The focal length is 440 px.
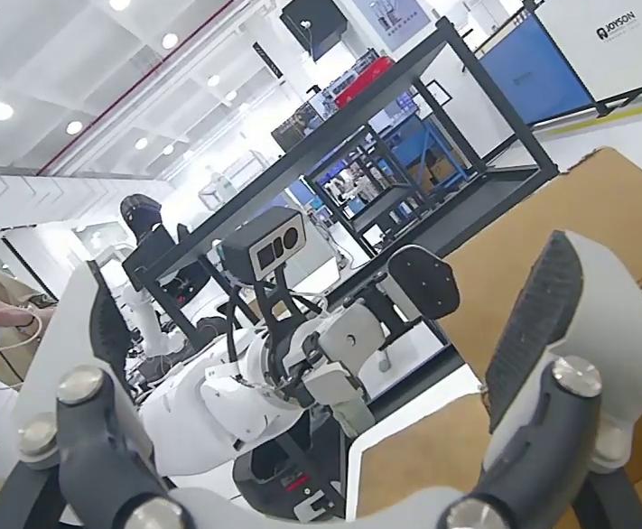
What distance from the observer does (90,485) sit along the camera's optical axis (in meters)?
0.07

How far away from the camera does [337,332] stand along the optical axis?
0.34 m

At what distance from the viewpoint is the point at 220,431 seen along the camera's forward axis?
448 millimetres

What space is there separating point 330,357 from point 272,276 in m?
0.09

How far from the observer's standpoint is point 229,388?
423mm

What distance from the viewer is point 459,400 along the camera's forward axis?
1.285 feet

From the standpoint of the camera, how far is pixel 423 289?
1.079 feet

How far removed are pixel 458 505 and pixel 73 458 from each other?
0.205 ft

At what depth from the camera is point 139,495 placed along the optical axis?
0.240 feet

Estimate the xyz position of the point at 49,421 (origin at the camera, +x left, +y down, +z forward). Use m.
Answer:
(0.052, 0.030, 0.086)

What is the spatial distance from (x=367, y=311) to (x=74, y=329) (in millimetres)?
260

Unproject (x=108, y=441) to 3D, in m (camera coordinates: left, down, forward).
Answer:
(0.037, 0.032, 0.080)

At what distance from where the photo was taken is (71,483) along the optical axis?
74 mm

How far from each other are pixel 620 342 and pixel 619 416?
0.01 metres

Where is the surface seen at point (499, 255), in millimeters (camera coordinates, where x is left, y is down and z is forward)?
(-165, -2, 404)

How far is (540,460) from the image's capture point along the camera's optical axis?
6.9 cm
